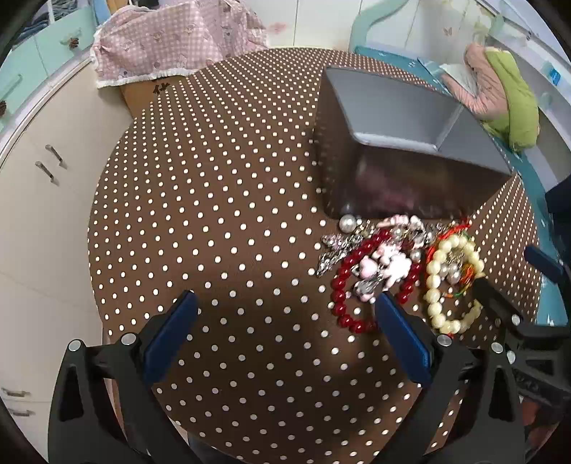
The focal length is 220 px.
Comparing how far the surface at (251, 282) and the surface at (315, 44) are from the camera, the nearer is the surface at (251, 282).
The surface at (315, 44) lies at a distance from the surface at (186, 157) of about 60.1 inches.
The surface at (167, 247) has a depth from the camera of 5.3 inches.
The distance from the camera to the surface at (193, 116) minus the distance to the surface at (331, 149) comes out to 3.0 inches.
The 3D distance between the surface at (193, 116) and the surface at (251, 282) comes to 7.4 inches.
